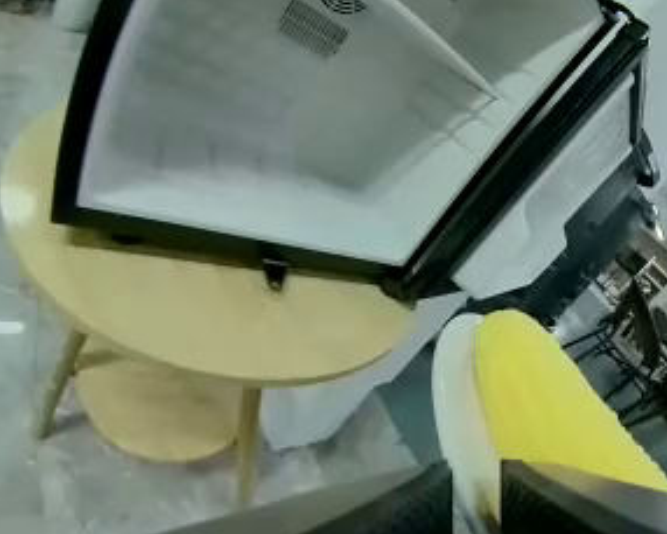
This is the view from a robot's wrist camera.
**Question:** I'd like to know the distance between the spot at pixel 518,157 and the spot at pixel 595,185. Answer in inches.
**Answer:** 14.2 inches

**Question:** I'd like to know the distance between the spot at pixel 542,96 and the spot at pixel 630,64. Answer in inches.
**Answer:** 4.6 inches

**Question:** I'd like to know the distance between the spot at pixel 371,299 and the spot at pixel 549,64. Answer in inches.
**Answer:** 15.0 inches

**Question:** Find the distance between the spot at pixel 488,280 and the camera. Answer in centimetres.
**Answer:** 45.3 centimetres

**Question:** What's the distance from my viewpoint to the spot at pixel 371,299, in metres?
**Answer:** 0.486 metres

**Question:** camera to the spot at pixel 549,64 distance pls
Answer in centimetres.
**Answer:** 33.6 centimetres

